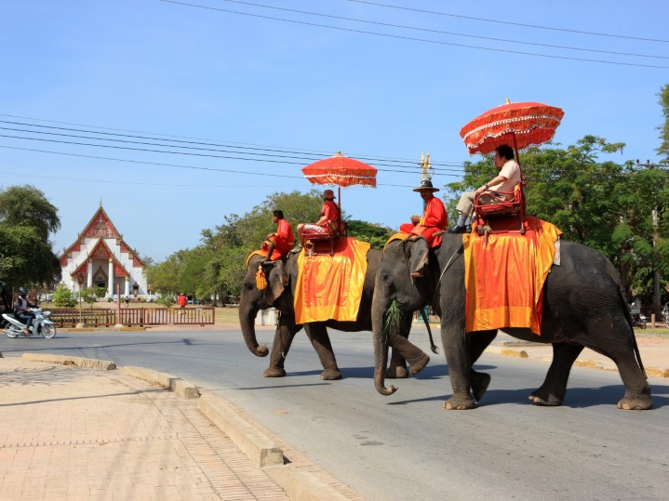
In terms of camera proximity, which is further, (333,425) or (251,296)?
(251,296)

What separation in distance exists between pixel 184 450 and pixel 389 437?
1973 mm

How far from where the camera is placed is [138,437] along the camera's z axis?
772cm

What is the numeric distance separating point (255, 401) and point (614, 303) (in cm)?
482

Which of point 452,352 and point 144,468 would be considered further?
point 452,352

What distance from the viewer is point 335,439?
7.48 meters

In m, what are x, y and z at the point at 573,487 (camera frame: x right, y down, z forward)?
(1.70, 1.69, 5.35)

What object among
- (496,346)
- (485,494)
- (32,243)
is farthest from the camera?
(32,243)

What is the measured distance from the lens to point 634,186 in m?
33.9

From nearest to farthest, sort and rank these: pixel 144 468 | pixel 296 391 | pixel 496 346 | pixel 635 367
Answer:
pixel 144 468 → pixel 635 367 → pixel 296 391 → pixel 496 346

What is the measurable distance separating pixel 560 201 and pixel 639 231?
5155 mm

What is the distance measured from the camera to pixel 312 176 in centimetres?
1276

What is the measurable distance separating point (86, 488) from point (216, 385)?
257 inches

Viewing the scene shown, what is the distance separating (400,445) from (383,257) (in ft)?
10.0

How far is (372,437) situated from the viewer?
7456 millimetres

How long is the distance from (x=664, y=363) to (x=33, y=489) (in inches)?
541

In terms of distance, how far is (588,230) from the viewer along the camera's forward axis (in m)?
33.3

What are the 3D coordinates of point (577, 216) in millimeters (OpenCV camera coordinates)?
(10391, -1473, 32249)

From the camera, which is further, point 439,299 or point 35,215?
point 35,215

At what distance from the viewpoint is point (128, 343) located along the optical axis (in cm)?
2405

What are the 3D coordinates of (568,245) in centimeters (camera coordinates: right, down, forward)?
(266, -5, 856)

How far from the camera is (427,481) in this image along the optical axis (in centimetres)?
574

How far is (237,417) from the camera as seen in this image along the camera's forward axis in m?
8.09
